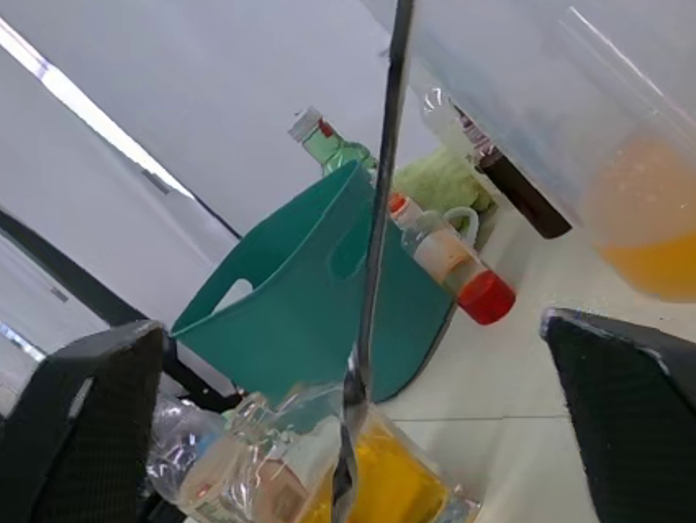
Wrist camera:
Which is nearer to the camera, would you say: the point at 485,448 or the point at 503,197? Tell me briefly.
The point at 485,448 is the nearer one.
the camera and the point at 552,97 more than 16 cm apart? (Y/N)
Y
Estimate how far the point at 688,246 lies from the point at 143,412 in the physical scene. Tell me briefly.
Around 33.7 cm, point to point.
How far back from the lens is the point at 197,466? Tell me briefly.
Looks like 39.2 cm.
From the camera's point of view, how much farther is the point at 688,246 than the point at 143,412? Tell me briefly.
It's 26.3 cm deeper.
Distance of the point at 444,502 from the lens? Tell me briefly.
Roughly 36.0 cm.
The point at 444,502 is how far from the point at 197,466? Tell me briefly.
roughly 15.2 cm
